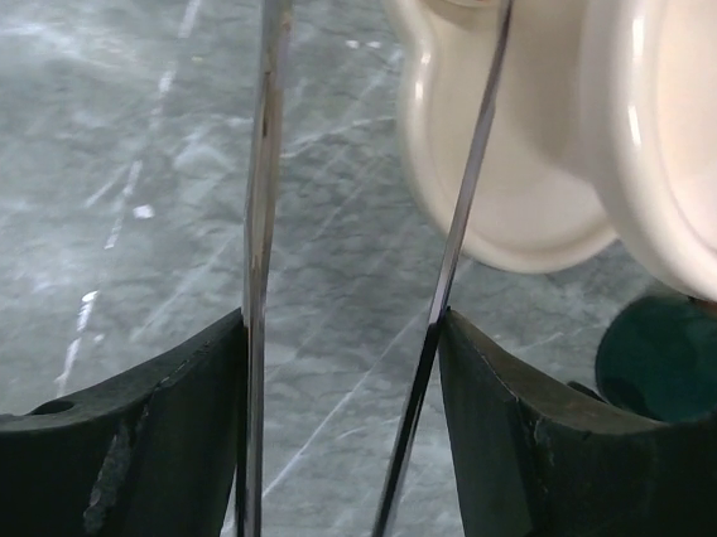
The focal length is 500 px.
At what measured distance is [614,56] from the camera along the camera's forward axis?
118 millimetres

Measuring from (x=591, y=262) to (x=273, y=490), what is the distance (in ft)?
0.748

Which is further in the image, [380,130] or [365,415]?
[365,415]

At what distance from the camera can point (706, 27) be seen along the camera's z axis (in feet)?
0.417

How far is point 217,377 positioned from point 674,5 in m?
0.142

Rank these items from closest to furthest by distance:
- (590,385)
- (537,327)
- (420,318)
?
1. (420,318)
2. (537,327)
3. (590,385)

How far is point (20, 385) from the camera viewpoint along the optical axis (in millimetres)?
219

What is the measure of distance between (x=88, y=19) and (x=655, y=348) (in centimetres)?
32.5

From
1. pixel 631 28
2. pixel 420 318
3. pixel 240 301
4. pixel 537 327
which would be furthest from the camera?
pixel 537 327

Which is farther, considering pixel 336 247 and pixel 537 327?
pixel 537 327

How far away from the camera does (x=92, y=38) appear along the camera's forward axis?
0.643 feet

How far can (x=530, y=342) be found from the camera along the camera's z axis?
30.1cm

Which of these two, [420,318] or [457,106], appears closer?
[457,106]

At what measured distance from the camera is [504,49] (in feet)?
0.794

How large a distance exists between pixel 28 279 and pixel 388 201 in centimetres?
16.5

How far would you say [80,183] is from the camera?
20.7 centimetres

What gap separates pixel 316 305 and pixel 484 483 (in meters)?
0.170

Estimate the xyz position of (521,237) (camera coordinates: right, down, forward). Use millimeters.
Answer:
(90, -17, 272)

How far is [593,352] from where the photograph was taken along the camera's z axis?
319 millimetres

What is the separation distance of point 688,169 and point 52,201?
23.0 centimetres

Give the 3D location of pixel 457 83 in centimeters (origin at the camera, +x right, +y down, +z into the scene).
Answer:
(4.8, -9.0, 23.8)

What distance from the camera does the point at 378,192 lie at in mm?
248

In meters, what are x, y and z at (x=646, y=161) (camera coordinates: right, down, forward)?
(0.074, -0.027, 0.124)
